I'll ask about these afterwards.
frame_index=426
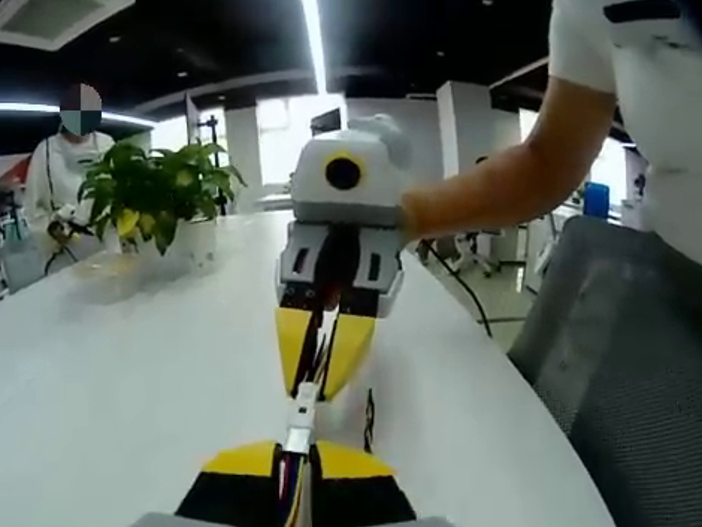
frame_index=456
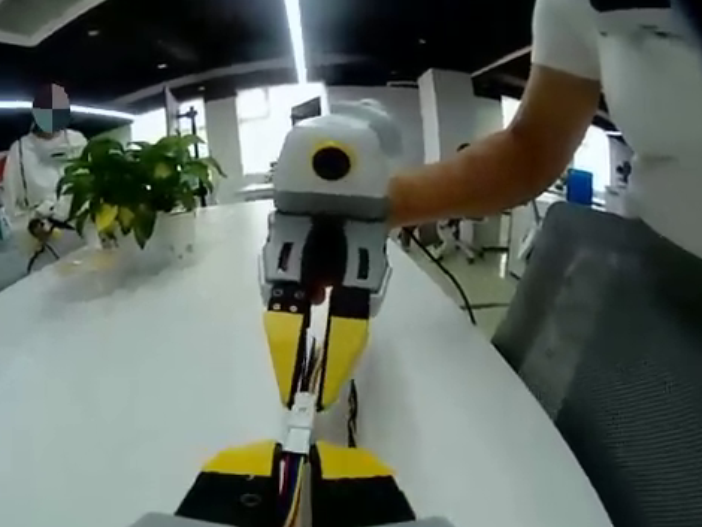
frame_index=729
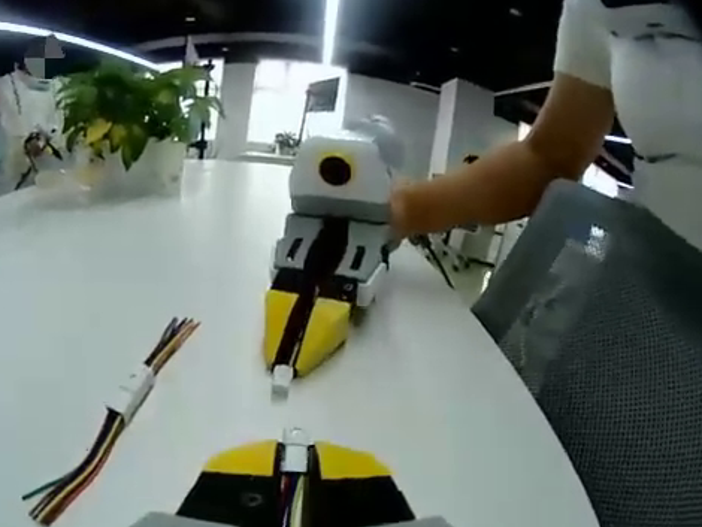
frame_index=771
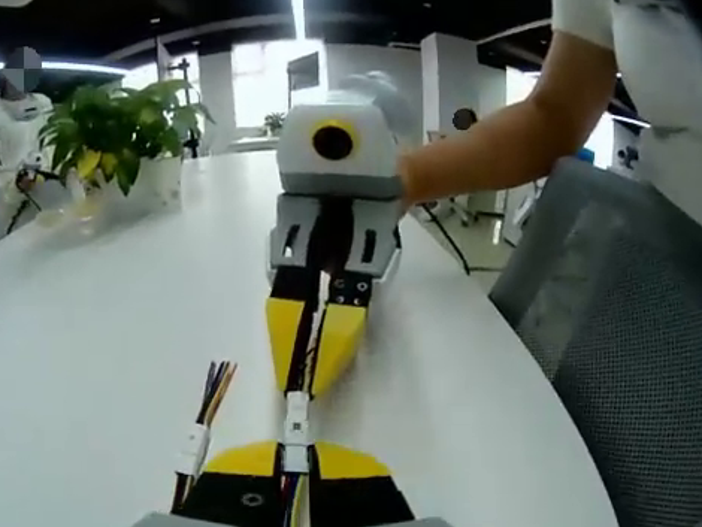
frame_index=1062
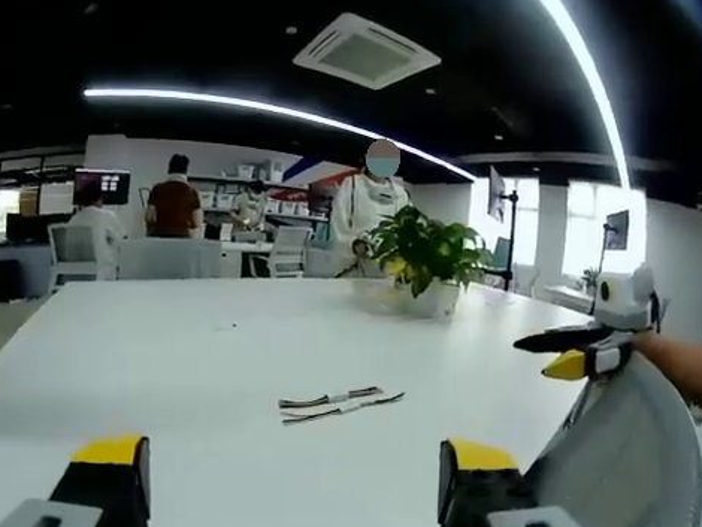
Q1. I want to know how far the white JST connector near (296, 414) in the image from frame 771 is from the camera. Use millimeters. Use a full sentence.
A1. From the lens, the white JST connector near (296, 414) in the image from frame 771 is about 127 mm away.

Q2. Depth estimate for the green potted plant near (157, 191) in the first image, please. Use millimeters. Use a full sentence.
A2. As far as I can tell, the green potted plant near (157, 191) in the first image is 536 mm from the camera.

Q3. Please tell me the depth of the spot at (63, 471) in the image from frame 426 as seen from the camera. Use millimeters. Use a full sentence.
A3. From where the picture was taken, the spot at (63, 471) in the image from frame 426 is about 123 mm away.

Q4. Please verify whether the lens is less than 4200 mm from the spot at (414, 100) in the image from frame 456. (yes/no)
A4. No

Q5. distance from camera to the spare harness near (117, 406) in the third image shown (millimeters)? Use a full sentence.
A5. Seen from the camera, the spare harness near (117, 406) in the third image shown lies at a depth of 100 mm.

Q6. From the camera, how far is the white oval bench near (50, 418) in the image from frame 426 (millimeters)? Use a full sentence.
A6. The estimated depth of the white oval bench near (50, 418) in the image from frame 426 from the camera is 170 mm.

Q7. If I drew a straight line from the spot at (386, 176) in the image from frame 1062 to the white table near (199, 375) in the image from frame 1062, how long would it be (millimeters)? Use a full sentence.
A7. A straight line from the spot at (386, 176) in the image from frame 1062 to the white table near (199, 375) in the image from frame 1062 would be 1625 mm long.

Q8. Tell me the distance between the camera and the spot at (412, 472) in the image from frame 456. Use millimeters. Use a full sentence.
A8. As far as I can tell, the spot at (412, 472) in the image from frame 456 is 169 mm from the camera.

